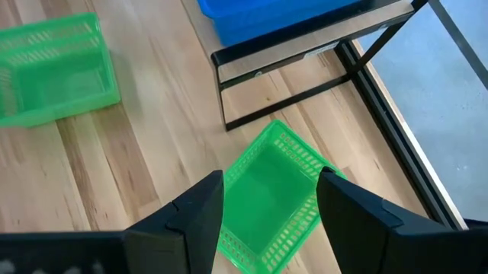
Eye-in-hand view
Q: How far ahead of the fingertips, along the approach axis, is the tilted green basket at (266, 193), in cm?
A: Approx. 18.7 cm
